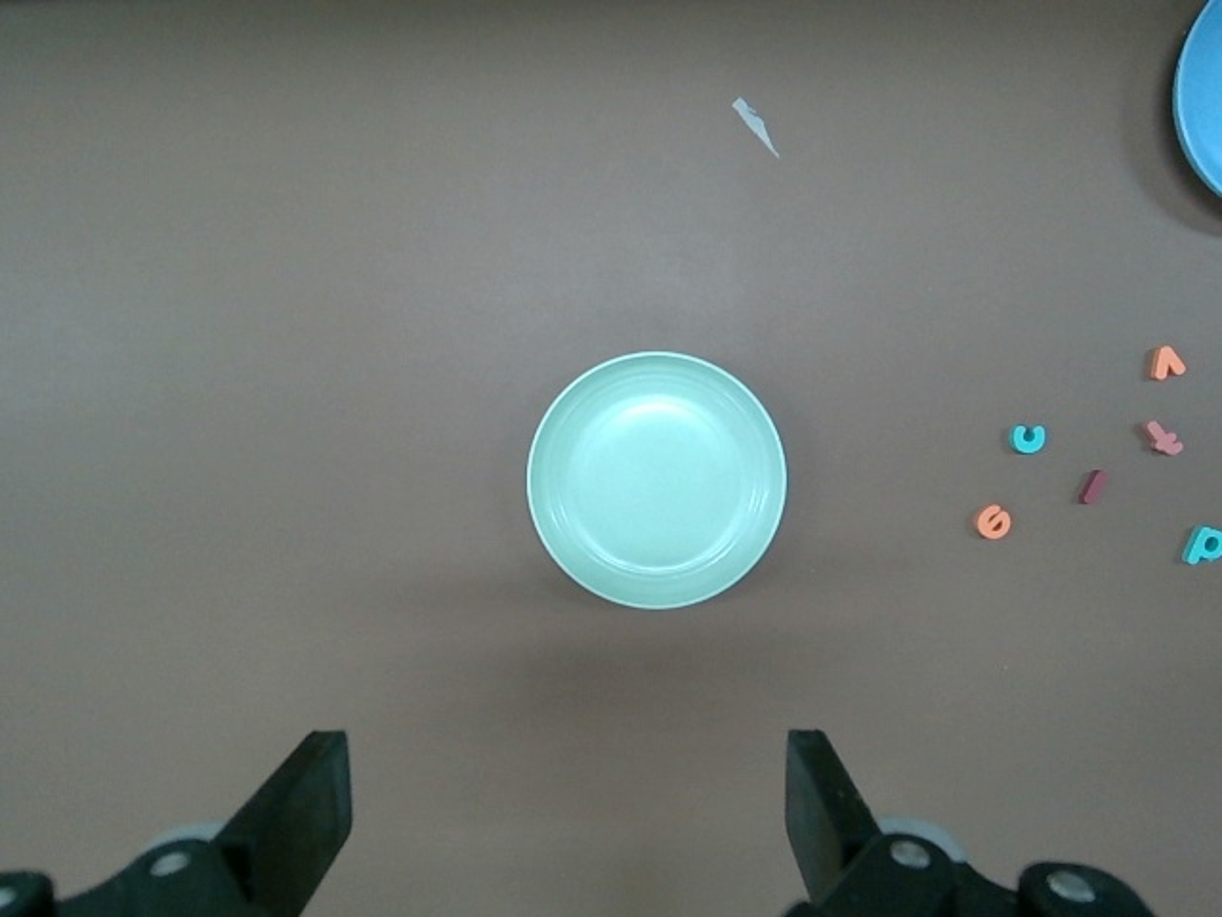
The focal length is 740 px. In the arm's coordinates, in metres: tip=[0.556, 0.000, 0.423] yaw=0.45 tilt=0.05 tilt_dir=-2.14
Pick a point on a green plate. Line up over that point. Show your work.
Green plate: pixel (655, 469)
Going straight down, the gripper lands at: (625, 486)
Gap right in the image ≈ 0.023 m
Gap up in the image ≈ 0.013 m
Image right, in the arm's axes = (cos(yaw), sin(yaw)) = (cos(0.45), sin(0.45)) = (0.900, 0.435)
Image up, in the arm's axes = (-sin(yaw), cos(yaw)) = (-0.435, 0.900)
Move = gap right × image right + gap up × image up = 0.023 × (0.900, 0.435) + 0.013 × (-0.435, 0.900) = (0.015, 0.022) m
Target = tip + move = (0.556, 0.000) + (0.015, 0.022) = (0.571, 0.022) m
Distance to move = √(0.015² + 0.022²) = 0.027 m
Lined up before the move (within 0.02 m)? 0.027 ≥ 0.02, so no
